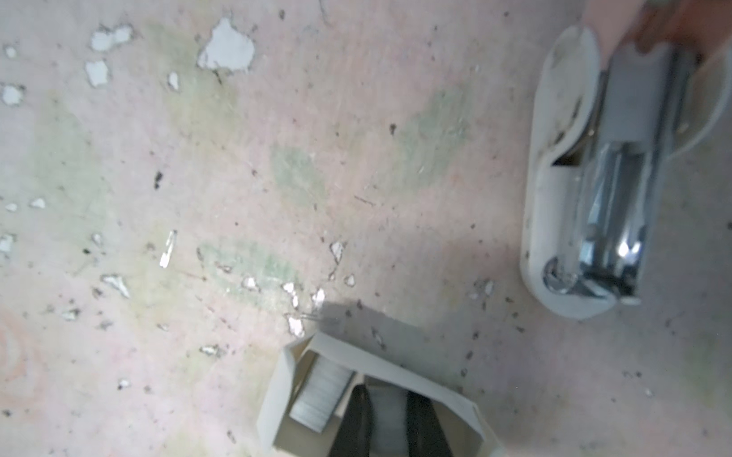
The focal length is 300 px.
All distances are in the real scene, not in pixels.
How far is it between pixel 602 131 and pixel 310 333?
0.304 ft

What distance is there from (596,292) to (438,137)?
0.06 meters

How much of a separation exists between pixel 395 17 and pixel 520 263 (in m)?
0.07

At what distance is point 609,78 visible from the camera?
0.203 feet

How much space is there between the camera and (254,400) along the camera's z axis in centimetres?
10.7

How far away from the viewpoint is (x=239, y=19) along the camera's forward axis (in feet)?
0.29

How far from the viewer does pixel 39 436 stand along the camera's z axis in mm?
121

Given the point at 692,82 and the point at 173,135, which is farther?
the point at 173,135

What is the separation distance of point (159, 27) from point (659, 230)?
0.15 metres

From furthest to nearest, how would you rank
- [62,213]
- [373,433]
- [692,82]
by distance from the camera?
[62,213] → [373,433] → [692,82]

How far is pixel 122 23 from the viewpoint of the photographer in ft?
0.31

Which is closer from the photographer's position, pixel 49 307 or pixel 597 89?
pixel 597 89

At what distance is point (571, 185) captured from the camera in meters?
0.07

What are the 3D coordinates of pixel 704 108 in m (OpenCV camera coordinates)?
(0.071, -0.024, 0.059)

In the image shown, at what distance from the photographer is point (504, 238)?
3.46 inches

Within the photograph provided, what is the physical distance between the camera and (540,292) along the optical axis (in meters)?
0.08

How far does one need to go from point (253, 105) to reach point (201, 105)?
0.02 metres

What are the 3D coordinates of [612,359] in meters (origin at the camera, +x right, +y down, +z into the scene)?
(0.076, 0.038, 0.088)

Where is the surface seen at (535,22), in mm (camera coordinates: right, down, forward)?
(46, -52, 79)

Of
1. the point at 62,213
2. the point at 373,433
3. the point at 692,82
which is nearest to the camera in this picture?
the point at 692,82

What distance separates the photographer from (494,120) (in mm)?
84

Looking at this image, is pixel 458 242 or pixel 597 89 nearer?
pixel 597 89

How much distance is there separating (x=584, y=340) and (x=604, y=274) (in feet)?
0.09
